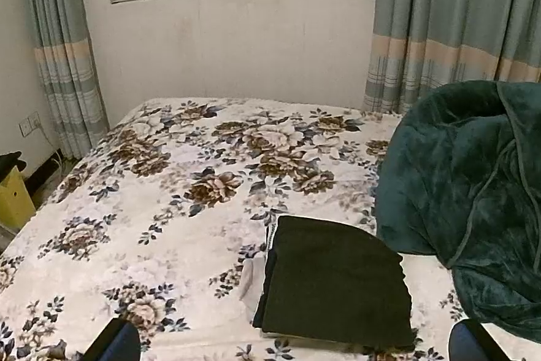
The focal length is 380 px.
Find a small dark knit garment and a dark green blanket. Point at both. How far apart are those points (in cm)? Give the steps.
Small dark knit garment: pixel (335, 282), depth ≈ 70.8 cm
Dark green blanket: pixel (516, 182), depth ≈ 87.7 cm
Gap across the image ≈ 55.4 cm
Depth gap = 87.7 - 70.8 = 16.9 cm
Total distance = sqrt(gap across the image^2 + depth gap^2) = sqrt(55.4^2 + 16.9^2) = 57.9 cm
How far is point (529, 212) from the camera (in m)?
0.837
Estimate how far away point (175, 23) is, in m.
1.548
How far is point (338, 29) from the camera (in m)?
1.478
